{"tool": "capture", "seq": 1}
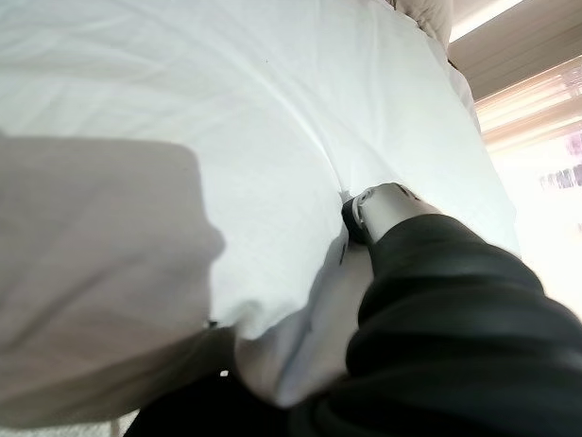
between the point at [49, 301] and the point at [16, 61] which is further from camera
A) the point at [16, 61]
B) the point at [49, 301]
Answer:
A) the point at [16, 61]
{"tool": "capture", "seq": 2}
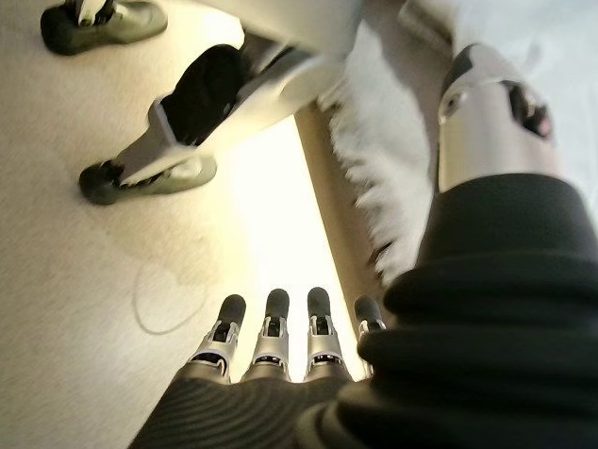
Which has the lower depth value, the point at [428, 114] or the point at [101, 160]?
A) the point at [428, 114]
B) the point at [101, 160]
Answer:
A) the point at [428, 114]
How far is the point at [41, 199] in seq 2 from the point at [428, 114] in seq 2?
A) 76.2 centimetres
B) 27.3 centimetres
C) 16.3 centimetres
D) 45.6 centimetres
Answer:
D) 45.6 centimetres
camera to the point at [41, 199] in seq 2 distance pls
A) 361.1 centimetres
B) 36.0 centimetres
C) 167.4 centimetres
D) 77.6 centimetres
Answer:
B) 36.0 centimetres
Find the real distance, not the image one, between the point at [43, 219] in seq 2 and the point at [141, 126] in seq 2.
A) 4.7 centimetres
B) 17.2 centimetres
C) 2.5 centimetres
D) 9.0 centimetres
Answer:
B) 17.2 centimetres
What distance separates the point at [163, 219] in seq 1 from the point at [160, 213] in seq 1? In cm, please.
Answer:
0.5 centimetres.
